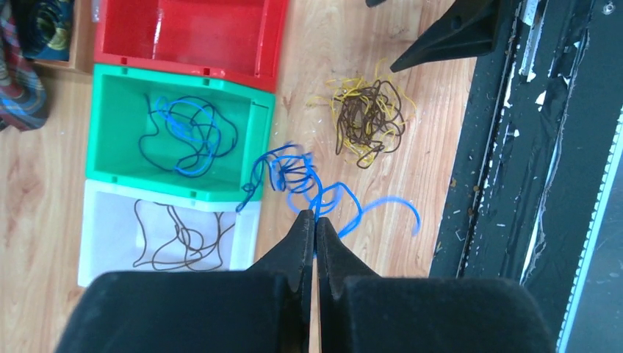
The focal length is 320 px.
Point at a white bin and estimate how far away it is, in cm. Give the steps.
Location: (113, 246)
Endpoints: (82, 232), (255, 246)
Apparent size = √((255 − 82)² + (246 − 232)²) = 174 px
Real size ≈ 18.6 cm
Depth = focal length × real size ÷ apparent size = 320 × 18.6 ÷ 174 = 34.2 cm
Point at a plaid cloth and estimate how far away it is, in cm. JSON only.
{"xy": [22, 92], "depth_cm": 35.9}
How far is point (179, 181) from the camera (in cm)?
34.7
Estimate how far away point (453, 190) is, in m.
0.375
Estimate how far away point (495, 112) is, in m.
0.355
